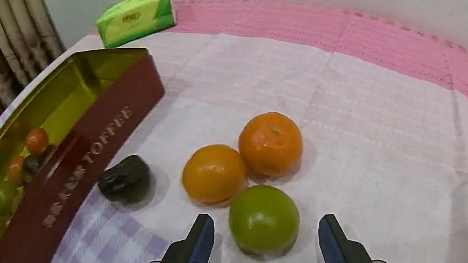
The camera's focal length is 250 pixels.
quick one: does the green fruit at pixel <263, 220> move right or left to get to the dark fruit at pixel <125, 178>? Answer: left
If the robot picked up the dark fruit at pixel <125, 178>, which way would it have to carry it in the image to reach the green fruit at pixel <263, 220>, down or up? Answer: down
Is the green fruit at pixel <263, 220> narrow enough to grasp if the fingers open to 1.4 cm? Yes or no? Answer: No.
